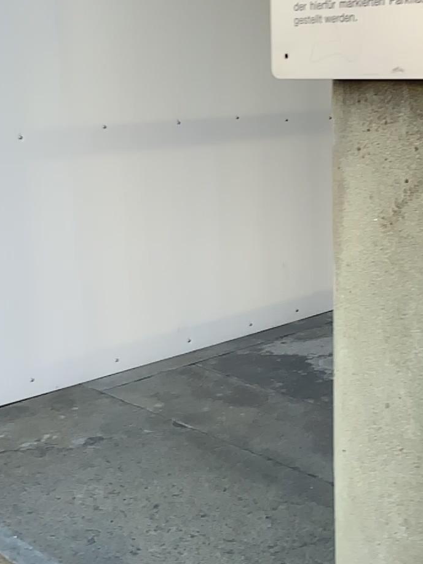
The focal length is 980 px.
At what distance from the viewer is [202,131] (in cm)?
466

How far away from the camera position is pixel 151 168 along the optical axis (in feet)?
14.8

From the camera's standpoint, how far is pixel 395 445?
151 cm

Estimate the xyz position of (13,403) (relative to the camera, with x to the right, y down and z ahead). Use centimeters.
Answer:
(-81, 49, 418)

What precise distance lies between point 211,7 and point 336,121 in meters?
3.34

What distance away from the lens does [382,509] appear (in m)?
1.55

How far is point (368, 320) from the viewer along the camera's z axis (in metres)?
1.49

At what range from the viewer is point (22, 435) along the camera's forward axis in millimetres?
3786

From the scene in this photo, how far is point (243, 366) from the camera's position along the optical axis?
179 inches

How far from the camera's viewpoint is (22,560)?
3.00m

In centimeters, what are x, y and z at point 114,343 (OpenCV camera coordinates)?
(-43, 27, 451)

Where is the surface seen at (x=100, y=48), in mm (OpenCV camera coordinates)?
(-483, -1013, 4216)

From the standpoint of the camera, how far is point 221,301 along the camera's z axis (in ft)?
16.1
